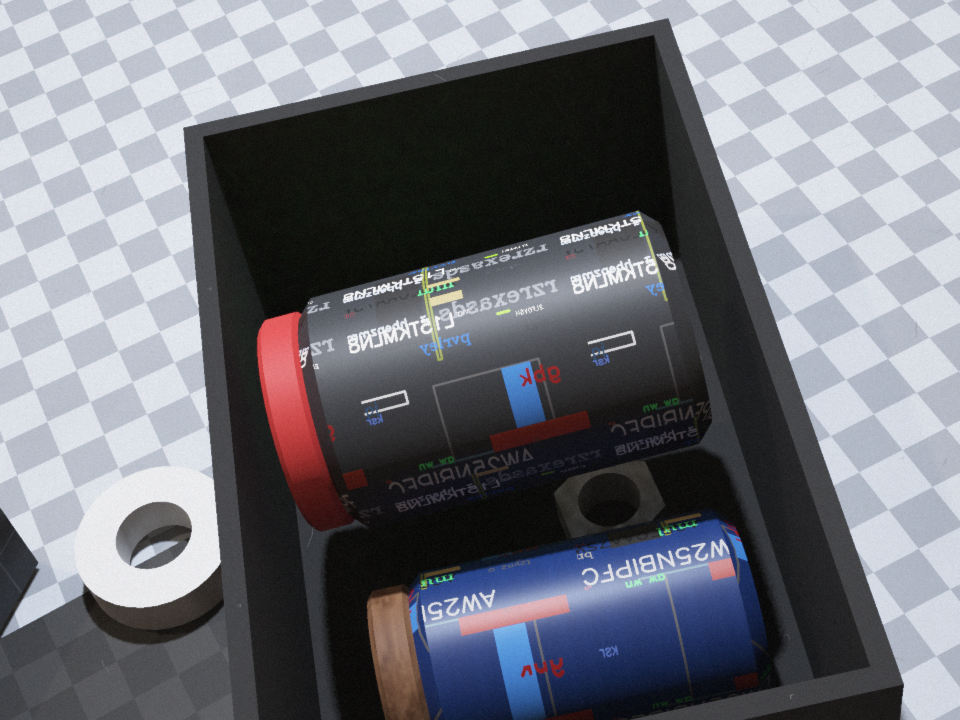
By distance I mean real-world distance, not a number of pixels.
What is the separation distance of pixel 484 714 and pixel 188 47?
17.97 inches

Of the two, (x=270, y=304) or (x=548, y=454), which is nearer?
(x=548, y=454)

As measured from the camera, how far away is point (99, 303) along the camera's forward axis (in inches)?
31.78

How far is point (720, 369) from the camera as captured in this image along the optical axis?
2.332 feet

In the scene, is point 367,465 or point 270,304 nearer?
point 367,465

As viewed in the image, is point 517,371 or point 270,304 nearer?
point 517,371

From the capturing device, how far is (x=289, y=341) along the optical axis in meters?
0.595

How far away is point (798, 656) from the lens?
2.112 ft

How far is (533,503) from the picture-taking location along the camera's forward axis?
27.58 inches

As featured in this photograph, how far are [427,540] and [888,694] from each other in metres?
0.236

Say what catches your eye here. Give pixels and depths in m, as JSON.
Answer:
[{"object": "jar", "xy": [576, 628], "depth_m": 0.585}]

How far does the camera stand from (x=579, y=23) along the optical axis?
0.874 m

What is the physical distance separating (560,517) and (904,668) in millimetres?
143

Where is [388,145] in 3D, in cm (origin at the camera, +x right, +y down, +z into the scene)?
(-3.8, -8.8, 70.8)

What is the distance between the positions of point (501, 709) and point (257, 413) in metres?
0.159

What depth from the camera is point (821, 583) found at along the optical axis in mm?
570

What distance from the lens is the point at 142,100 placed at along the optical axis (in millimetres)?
886

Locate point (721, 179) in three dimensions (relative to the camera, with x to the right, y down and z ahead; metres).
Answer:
(0.089, -0.067, 0.634)
